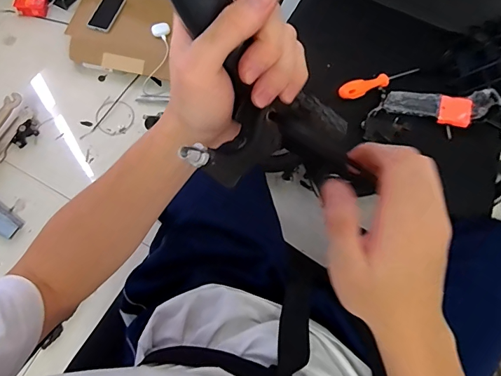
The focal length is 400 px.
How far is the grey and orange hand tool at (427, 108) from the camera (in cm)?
74.6
